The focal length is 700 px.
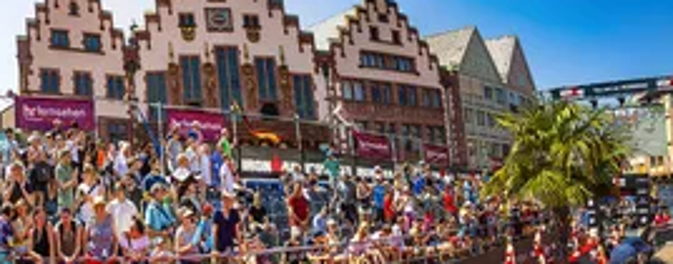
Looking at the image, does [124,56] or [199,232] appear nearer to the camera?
[199,232]

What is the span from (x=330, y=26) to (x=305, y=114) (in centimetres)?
984

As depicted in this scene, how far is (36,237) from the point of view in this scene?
10.4m

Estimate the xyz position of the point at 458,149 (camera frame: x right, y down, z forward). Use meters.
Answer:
(8.74, 1.33, 52.57)

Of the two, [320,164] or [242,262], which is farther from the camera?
[320,164]

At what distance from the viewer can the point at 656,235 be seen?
20938mm

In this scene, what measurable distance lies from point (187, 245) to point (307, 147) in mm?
30604

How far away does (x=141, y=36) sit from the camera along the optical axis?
39.9 meters

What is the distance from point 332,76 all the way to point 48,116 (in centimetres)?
2554

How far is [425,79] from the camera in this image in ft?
167

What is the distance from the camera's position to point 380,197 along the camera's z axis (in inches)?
844

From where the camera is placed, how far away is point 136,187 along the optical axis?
16.0 m

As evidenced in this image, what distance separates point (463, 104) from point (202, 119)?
34.8m

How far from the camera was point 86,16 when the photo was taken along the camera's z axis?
39.1 meters

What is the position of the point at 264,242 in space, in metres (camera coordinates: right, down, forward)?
(-1.59, 2.42, 15.22)

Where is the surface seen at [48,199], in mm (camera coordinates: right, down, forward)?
(-6175, 1448, 14502)

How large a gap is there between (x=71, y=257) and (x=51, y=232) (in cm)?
83

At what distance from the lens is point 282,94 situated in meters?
42.4

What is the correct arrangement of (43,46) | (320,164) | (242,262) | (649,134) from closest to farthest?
(242,262), (320,164), (43,46), (649,134)

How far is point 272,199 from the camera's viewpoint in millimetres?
22784

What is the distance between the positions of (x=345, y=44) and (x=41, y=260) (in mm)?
37298

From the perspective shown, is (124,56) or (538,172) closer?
(538,172)

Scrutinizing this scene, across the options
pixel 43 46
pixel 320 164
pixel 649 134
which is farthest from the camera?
pixel 649 134
